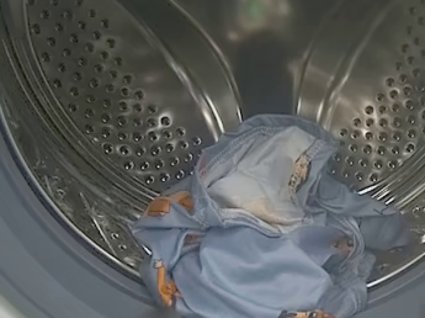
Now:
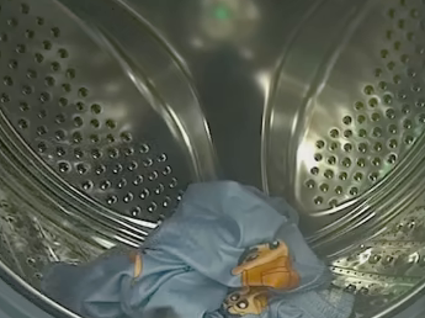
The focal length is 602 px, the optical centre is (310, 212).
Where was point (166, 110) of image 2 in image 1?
[203, 97]
